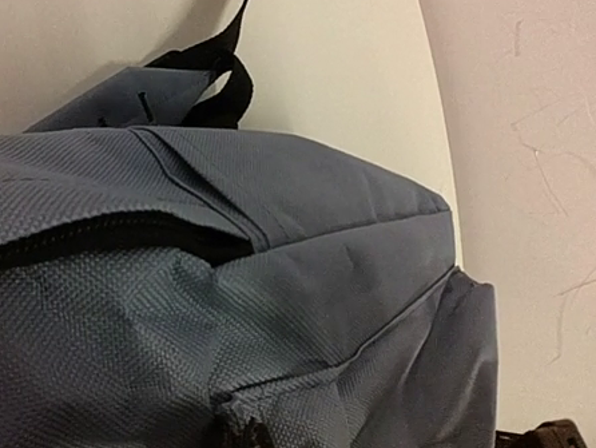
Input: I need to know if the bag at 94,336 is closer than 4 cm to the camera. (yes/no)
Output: No
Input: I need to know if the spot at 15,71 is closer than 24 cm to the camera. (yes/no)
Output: Yes
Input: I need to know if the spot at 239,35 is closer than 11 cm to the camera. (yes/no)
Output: No
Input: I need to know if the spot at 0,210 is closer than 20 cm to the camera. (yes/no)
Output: Yes
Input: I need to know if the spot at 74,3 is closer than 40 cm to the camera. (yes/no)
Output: Yes
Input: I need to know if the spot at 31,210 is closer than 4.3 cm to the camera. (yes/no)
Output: No
